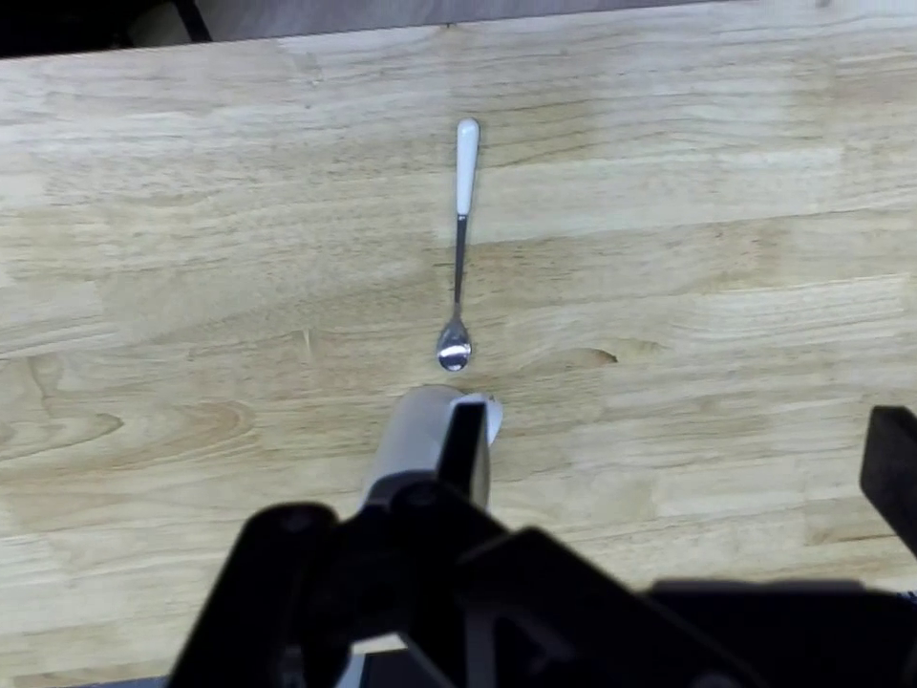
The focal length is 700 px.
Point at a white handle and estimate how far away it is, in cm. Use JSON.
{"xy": [466, 130], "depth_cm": 44.4}
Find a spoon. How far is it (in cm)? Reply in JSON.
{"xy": [454, 350], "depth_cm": 51.0}
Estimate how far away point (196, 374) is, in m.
0.508
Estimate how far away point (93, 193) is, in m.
0.448
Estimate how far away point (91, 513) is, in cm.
55.3
